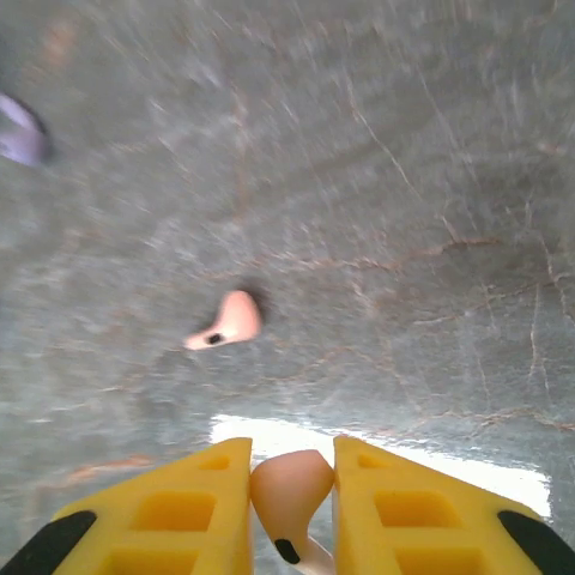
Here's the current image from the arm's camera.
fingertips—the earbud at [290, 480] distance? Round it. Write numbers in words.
one centimetre
